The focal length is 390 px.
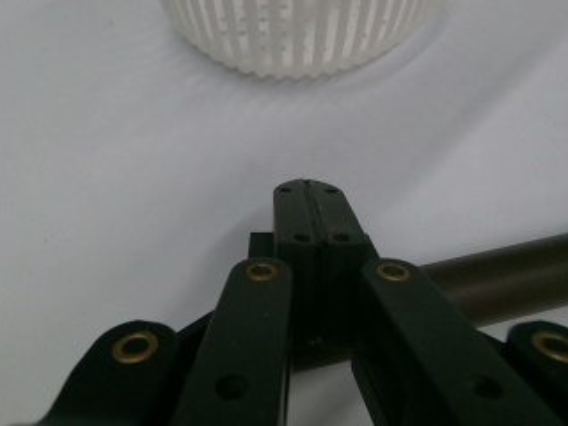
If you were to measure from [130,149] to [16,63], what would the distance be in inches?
2.80

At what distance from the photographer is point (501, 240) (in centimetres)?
11.9

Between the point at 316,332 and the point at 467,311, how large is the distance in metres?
0.036

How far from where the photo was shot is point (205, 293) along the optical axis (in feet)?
0.370

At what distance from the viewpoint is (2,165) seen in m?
0.132

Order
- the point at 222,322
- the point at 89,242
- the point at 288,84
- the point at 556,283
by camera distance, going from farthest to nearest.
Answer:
1. the point at 288,84
2. the point at 89,242
3. the point at 556,283
4. the point at 222,322

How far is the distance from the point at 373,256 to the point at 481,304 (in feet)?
0.099

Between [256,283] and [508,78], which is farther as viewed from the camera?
[508,78]

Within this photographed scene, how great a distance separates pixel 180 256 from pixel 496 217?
10.0 centimetres

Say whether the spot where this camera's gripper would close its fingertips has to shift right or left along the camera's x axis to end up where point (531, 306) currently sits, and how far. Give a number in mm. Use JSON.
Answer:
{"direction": "right", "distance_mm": 51}

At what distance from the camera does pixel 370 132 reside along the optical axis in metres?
0.138

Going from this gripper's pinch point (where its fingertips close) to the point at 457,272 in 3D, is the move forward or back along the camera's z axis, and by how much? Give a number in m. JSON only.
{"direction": "back", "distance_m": 0.020}

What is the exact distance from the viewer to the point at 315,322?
0.082 metres

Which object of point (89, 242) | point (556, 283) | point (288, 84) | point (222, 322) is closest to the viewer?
point (222, 322)

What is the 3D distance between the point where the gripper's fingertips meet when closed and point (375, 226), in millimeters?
23

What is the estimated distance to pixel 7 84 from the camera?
5.90 inches

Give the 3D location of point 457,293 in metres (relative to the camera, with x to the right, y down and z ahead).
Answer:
(0.040, 0.019, 0.089)

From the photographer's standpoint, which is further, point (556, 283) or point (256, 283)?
point (556, 283)

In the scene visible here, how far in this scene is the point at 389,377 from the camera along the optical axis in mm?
65

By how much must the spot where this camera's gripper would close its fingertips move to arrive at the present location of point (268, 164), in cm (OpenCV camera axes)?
(-1.4, -1.9, 2.0)

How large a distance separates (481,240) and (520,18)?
107 mm

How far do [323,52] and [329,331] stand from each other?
0.316ft

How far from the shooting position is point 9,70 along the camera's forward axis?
0.503ft

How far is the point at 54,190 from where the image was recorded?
12.8 cm

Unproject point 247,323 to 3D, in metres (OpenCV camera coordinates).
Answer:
(-0.006, 0.017, 0.060)

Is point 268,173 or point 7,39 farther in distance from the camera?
point 7,39

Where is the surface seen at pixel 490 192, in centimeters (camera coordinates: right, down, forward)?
(6.8, -0.7, 12.7)
